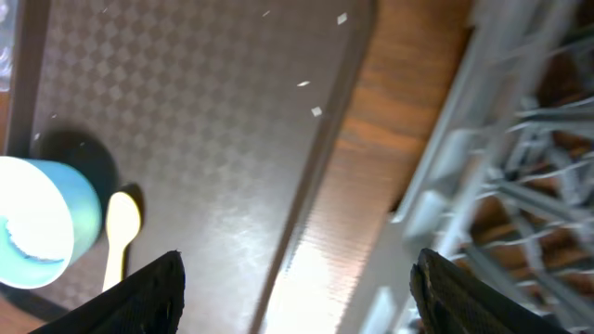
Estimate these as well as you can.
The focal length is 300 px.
- If the photo were rotated a quarter turn counterclockwise, would the light blue cup at 32,182 end up nearer the top or bottom?
= bottom
- Would the yellow spoon at 122,223 have to move rightward in the image to sit directly above or below the light blue cup at 32,182?
= no
- If the camera were level and pointing due north, would the brown tray at 168,77 be toward the east or west?
= west
